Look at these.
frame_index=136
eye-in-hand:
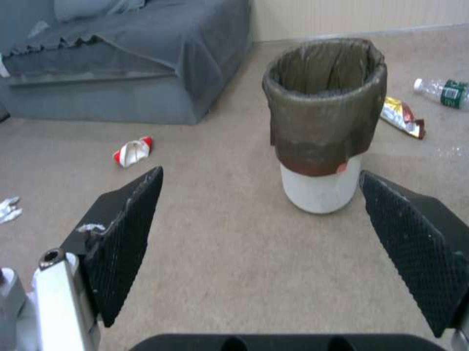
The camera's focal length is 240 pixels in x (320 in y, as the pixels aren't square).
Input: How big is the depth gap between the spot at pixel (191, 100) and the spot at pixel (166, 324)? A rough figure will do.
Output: 432 millimeters.
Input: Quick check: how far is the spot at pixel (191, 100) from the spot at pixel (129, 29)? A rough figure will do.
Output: 328 millimeters.
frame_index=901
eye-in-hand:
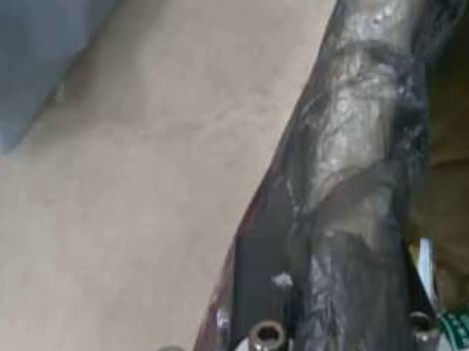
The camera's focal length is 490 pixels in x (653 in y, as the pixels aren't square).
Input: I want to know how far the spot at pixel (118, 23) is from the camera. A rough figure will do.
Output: 737 millimeters.
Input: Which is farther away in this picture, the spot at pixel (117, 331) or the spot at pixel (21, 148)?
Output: The spot at pixel (21, 148).
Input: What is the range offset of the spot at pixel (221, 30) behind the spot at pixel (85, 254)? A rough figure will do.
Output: 176 millimeters.
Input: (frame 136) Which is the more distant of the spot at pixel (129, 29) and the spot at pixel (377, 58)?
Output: The spot at pixel (129, 29).
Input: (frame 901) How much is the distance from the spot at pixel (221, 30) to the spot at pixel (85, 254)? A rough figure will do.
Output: 322 millimeters.
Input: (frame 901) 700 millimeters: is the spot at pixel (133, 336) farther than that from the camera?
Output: No.
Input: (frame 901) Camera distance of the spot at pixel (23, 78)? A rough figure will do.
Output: 515 millimeters.
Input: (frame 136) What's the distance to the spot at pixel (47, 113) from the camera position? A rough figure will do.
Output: 1386 millimeters.
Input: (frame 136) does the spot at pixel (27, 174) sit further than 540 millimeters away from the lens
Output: Yes.
